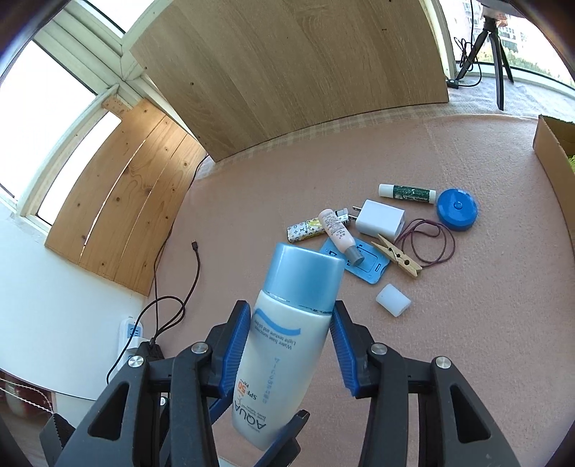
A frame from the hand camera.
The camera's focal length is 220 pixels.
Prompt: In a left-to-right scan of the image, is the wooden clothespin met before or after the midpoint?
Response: after

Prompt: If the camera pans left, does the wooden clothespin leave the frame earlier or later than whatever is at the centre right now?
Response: earlier

